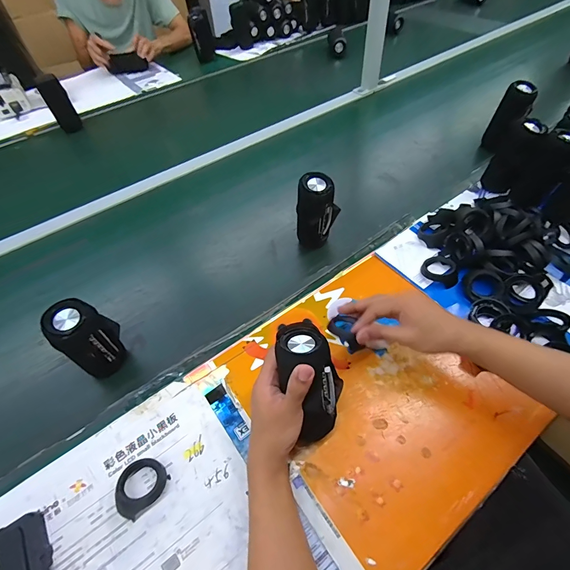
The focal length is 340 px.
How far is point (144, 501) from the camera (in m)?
0.424
